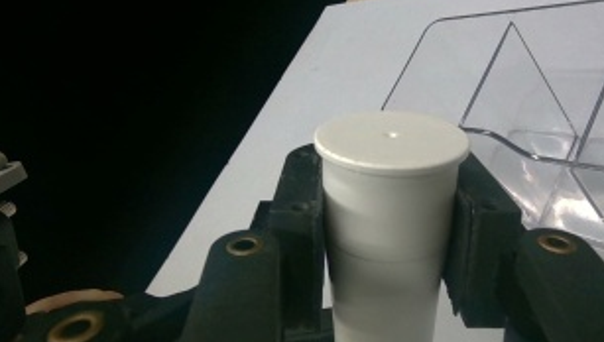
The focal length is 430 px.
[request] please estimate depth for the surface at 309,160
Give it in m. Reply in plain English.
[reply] Roughly 0.10m from the viewpoint.
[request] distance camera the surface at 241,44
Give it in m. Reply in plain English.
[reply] Estimated at 1.02m.
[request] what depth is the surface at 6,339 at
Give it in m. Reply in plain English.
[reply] I'd say 0.13m.
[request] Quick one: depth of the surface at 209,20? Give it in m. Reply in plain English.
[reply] Its depth is about 0.97m.
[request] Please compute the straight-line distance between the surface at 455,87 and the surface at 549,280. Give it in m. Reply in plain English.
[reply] Roughly 0.17m in a straight line.
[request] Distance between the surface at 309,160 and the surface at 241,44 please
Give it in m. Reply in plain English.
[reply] Roughly 0.98m in a straight line.
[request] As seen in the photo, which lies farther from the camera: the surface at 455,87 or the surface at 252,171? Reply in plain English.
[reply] The surface at 252,171 is further away.
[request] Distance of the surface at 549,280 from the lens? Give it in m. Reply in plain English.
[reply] The depth is 0.06m.
